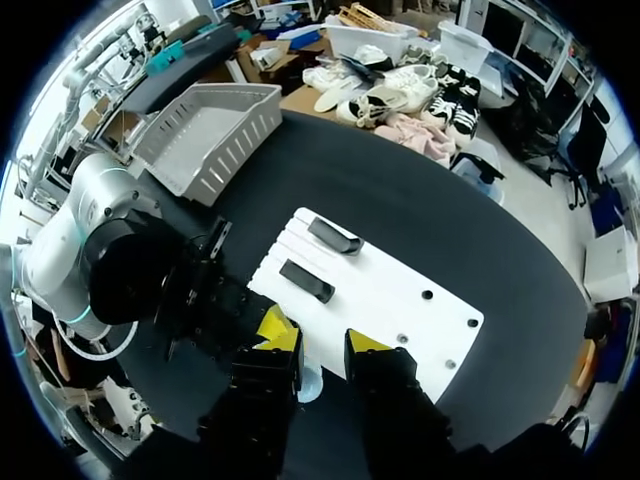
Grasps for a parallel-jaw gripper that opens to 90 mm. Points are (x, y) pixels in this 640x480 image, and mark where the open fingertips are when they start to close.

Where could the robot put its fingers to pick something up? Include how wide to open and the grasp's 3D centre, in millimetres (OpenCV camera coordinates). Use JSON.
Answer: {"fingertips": [[300, 297], [319, 267]], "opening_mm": 43, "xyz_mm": [-18, 37, 248]}

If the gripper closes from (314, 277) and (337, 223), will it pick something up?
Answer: No

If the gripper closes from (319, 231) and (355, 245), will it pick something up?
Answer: No

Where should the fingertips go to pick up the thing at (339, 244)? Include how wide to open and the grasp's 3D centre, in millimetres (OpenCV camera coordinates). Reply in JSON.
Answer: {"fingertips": [[326, 255], [345, 227]], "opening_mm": 43, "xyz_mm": [14, -12, 257]}

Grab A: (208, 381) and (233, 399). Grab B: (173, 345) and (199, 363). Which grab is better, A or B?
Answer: B

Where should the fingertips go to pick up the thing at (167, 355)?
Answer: [[178, 341], [195, 360]]

